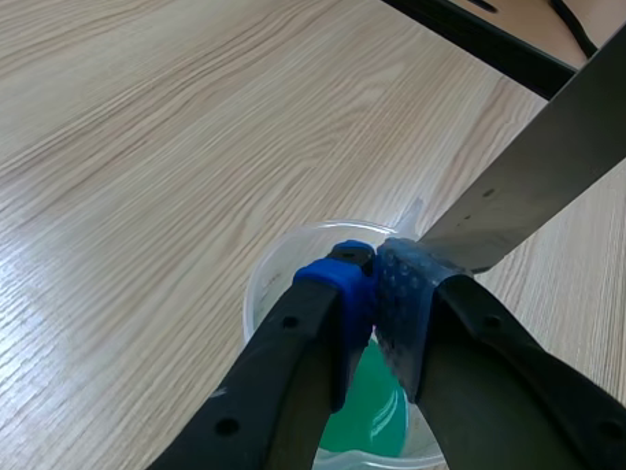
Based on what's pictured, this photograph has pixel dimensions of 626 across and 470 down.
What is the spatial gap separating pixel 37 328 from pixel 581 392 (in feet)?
0.764

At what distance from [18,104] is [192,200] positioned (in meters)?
0.118

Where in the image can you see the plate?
[603,110]

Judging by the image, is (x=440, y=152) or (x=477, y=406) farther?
(x=440, y=152)

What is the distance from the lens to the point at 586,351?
1.073ft

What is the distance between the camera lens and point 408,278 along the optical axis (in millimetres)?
109

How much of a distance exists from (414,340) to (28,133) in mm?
282

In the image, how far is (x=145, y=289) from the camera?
26.8cm

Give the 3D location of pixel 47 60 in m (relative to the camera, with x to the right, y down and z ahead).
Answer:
(-0.170, -0.112, 0.351)

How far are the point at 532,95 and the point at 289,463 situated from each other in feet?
1.708

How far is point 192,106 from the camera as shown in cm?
36.3

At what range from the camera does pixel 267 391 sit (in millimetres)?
74

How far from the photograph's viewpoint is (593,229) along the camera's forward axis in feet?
1.344

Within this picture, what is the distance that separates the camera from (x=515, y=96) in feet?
1.659

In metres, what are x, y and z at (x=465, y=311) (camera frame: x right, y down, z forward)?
(0.026, 0.013, 0.092)

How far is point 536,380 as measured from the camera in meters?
0.074

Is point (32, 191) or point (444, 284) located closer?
point (444, 284)

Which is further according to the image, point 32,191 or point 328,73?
point 328,73
